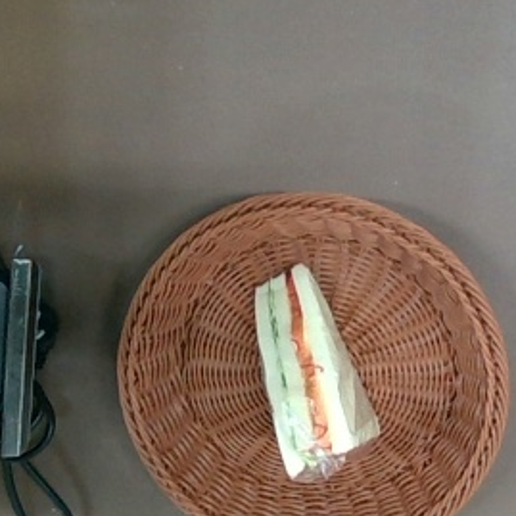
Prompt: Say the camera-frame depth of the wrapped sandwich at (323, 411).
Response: Seen from the camera, the wrapped sandwich at (323, 411) lies at a depth of 0.491 metres.

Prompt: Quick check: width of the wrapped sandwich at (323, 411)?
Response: The wrapped sandwich at (323, 411) is approximately 0.061 metres in width.

